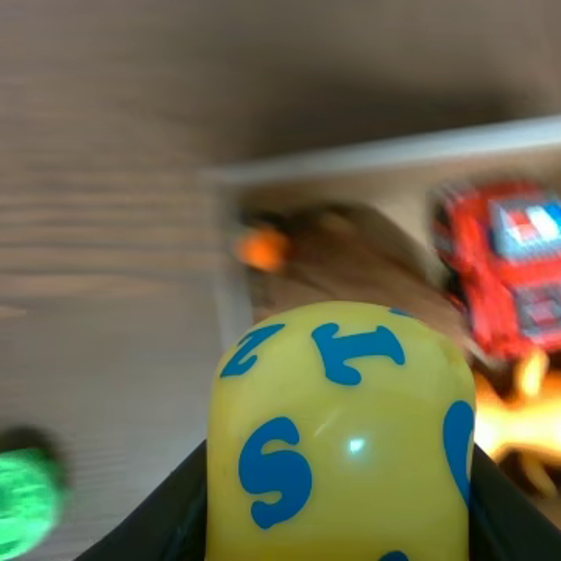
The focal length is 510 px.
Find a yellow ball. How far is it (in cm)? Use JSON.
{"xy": [342, 427], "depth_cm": 7.0}
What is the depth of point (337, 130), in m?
0.309
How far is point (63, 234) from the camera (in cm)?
28.8
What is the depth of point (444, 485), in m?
0.072
